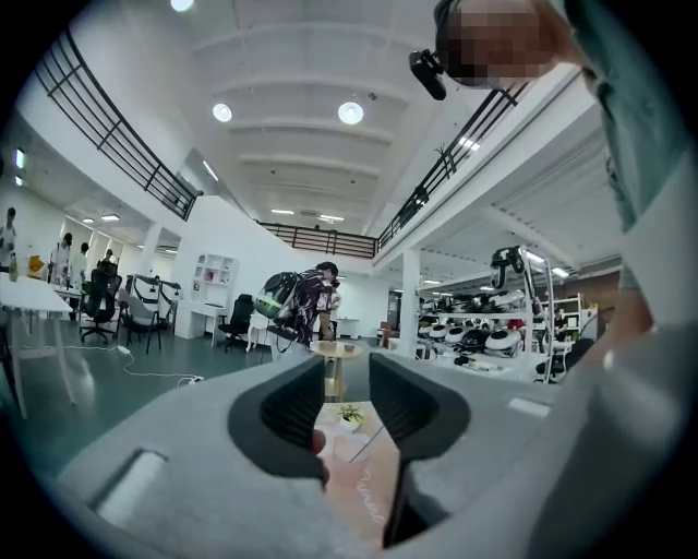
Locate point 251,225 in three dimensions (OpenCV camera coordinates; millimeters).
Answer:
(-2382, -1257, 3555)

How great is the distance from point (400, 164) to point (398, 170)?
0.197 meters

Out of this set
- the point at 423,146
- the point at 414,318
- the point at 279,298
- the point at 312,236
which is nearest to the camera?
the point at 279,298

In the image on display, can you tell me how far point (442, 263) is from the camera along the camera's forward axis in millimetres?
4271

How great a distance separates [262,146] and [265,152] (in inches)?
10.42

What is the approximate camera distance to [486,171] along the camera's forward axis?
4.088ft

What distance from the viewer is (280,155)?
4945 millimetres

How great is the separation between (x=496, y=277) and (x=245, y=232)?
4.582 m

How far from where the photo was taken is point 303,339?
1.257m

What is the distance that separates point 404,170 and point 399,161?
0.347m

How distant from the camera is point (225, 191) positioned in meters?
5.167

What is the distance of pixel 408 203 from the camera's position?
3623 mm

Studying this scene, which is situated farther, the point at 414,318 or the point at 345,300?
the point at 345,300

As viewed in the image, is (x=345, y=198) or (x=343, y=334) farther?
(x=345, y=198)

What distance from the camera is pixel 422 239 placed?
2.589 m

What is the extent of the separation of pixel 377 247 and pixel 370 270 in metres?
0.920

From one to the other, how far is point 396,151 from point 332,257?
3900 millimetres

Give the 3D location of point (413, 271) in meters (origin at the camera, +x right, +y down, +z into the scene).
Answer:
(1.217, -0.111, 2.987)

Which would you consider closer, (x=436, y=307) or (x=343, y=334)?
(x=436, y=307)

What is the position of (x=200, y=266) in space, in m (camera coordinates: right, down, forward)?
(-3.465, -0.237, 3.041)

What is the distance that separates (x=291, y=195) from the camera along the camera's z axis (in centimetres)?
708.9

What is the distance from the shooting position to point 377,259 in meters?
4.888

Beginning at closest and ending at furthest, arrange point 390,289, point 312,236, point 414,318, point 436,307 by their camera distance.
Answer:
point 436,307 → point 414,318 → point 312,236 → point 390,289
